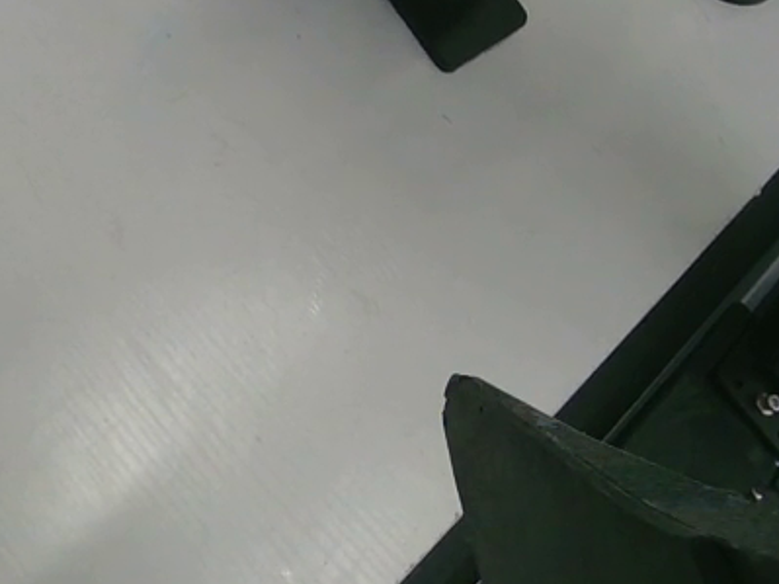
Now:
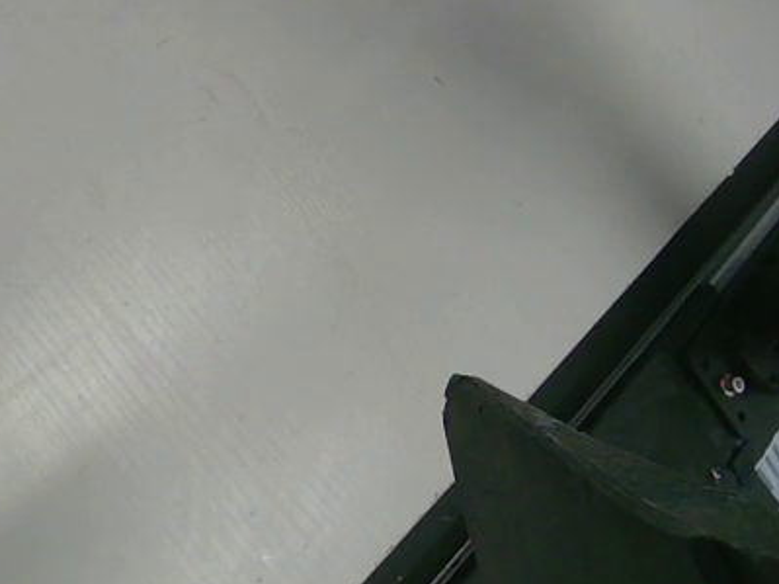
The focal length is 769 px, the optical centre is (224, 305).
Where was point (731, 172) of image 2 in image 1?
[758, 193]
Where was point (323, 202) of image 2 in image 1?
[334, 235]
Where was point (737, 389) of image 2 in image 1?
[774, 408]
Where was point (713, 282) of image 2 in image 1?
[745, 301]
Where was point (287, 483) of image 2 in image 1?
[306, 502]
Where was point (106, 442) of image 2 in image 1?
[131, 462]
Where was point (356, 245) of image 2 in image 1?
[368, 274]
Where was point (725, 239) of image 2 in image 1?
[756, 258]
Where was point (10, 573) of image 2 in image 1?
[42, 583]
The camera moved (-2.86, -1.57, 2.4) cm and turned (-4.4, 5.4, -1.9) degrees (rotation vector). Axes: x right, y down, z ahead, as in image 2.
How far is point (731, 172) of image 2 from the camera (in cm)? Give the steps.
Match in image 1: (758, 193)
Lens distortion: too large to triangulate
Estimated depth ≈ 51.2 cm
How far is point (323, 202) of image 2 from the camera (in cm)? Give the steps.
Match in image 1: (334, 235)
Lens distortion: small
With the camera's turn undone = (334, 235) rotated by (4.4, -5.4, 1.9) degrees = (265, 178)
Disparity in x = 265 - 323 = -58 px
Pixels from centre = 265 - 224 = 41 px
Depth = (focal length * move right - pixels from centre * move ahead) / disparity = (769 * (-2.86) - 41 * 2.4) / (-58) = (-2199.34 - 98.4) / (-58) = -2297.74 / (-58) = 39.6 cm
